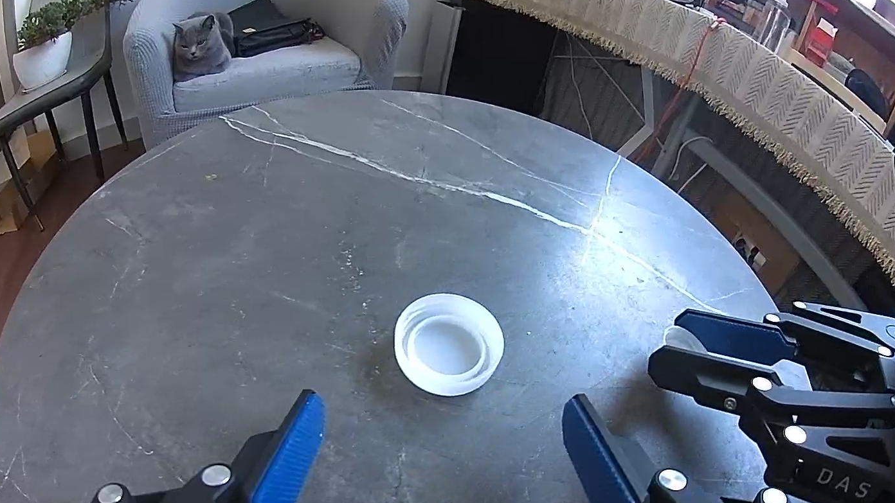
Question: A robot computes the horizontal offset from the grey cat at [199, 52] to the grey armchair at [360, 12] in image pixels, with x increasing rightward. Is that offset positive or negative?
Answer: Positive.

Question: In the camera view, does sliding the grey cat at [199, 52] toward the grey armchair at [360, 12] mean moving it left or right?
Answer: Right.

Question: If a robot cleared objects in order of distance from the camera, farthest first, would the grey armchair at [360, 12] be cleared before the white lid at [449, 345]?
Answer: Yes.

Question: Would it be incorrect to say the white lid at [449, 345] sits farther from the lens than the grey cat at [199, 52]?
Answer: Yes.

